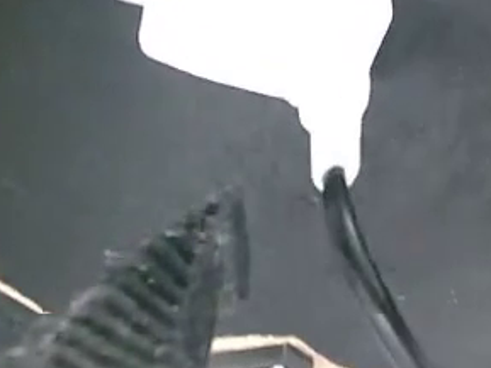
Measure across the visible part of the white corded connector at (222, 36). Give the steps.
Physical size: about 5.0 cm
Opposite edges: (141, 11), (370, 82)
Size in the image = sqrt((370 - 141)^2 + (82 - 11)^2) = 240 px
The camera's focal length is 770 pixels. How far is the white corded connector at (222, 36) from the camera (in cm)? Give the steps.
Distance from the camera = focal length * physical size / size in the image = 770 * 5.0 / 240 = 16.0 cm
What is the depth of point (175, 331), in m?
0.098
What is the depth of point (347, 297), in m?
0.232
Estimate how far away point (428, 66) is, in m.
0.182
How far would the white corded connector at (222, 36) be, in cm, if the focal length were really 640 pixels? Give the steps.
Distance from the camera = focal length * physical size / size in the image = 640 * 5.0 / 240 = 13.3 cm
